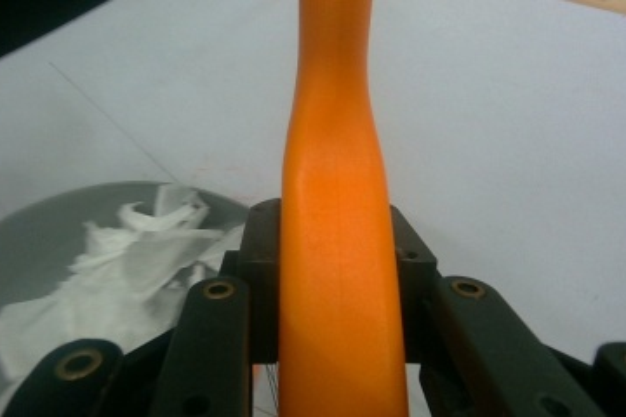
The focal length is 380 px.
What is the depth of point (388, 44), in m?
0.273
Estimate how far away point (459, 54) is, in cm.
25.7
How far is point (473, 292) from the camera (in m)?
0.071
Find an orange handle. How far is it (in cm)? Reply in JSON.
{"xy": [341, 351], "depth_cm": 6.7}
